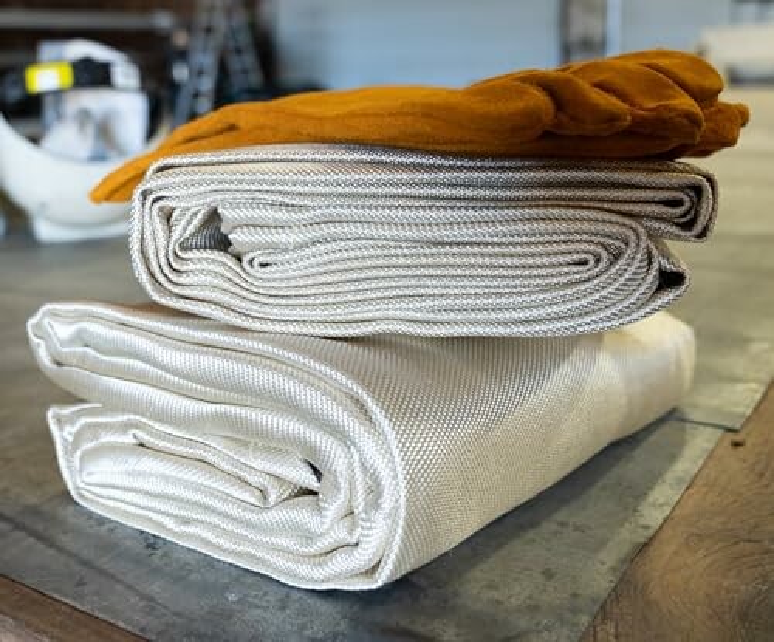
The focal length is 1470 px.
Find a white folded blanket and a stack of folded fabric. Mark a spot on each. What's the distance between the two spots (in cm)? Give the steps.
White folded blanket: pixel (335, 429), depth: about 63.8 cm
Stack of folded fabric: pixel (389, 311), depth: about 66.9 cm
Gap across the image: about 5.6 cm
Depth gap = 66.9 - 63.8 = 3.1 cm
Distance = sqrt(gap across the image^2 + depth gap^2) = sqrt(5.6^2 + 3.1^2) = 6.4 cm
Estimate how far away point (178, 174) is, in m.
0.707
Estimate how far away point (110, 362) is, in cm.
74.0
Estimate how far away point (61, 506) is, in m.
0.764
